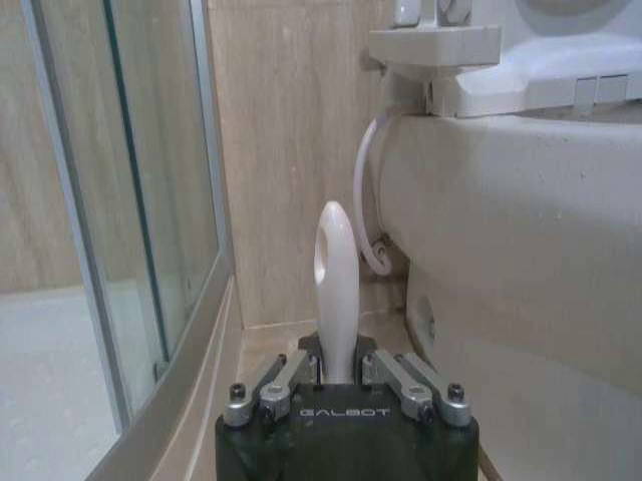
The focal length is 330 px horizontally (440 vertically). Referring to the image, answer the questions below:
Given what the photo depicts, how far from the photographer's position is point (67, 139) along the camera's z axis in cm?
30.9

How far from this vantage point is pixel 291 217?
72.8 centimetres

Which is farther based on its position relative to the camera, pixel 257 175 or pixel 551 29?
pixel 257 175

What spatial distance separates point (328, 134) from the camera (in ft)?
2.30

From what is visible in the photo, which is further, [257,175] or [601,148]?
[257,175]

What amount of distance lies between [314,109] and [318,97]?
0.02 metres

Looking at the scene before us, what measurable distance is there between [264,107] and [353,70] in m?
0.20

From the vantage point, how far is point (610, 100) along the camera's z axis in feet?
1.38

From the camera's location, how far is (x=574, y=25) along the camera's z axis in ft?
1.48

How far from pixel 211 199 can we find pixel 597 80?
66.5 cm

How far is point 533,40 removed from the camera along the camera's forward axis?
444mm

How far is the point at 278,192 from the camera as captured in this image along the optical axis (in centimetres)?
72.3

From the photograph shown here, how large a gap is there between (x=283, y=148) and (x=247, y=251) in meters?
0.19

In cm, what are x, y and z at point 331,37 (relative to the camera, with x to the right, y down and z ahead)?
(2.0, -33.2, 69.0)

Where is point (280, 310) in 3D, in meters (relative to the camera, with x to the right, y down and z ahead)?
(-0.098, 0.113, 0.765)

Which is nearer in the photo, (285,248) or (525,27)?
(525,27)

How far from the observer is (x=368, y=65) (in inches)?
27.27
